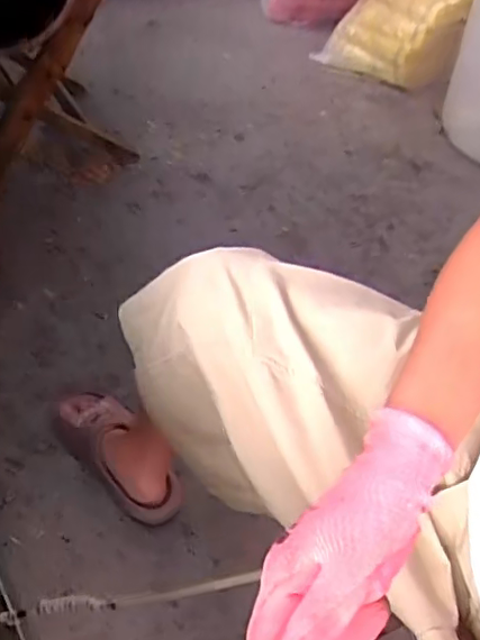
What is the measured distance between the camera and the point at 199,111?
1486 millimetres

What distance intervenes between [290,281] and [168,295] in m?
0.139

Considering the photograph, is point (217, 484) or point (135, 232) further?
point (135, 232)

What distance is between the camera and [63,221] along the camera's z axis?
47.43 inches

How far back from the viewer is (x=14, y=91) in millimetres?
1051

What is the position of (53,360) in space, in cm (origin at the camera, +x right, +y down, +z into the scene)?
(-30.4, 6.8, 108.4)

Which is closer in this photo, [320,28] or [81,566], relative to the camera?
[81,566]

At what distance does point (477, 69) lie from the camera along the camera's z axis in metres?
1.275

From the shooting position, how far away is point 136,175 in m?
1.336

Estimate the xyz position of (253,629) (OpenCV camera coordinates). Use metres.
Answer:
(0.007, 0.154, 0.321)

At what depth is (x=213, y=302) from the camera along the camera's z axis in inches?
24.28

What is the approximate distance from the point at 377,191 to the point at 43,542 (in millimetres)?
894

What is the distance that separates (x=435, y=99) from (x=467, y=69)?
16.5cm

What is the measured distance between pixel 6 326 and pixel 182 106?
68.5 centimetres

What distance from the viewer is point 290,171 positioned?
1357 mm

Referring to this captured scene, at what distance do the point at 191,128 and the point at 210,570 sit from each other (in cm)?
86.7

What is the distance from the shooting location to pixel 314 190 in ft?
4.415

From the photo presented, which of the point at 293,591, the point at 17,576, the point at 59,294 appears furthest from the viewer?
the point at 59,294

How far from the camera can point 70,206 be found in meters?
1.229

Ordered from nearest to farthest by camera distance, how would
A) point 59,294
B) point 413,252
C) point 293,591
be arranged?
1. point 293,591
2. point 59,294
3. point 413,252

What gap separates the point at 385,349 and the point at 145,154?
95.2 cm

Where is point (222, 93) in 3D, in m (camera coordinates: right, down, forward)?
(-0.042, -0.517, 1.578)

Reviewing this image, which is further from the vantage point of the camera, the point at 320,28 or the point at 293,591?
the point at 320,28
